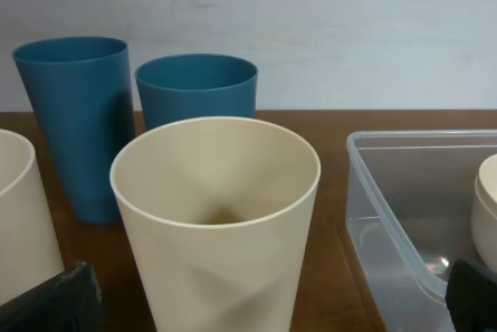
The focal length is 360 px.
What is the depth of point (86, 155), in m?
0.327
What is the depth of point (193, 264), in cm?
14.1
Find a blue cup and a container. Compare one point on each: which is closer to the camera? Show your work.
Blue cup: pixel (74, 70), depth ~ 27.9 cm
Container: pixel (414, 167), depth ~ 35.8 cm
Comparison: 27.9 < 35.8
Closer to the camera: blue cup
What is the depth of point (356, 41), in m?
0.611
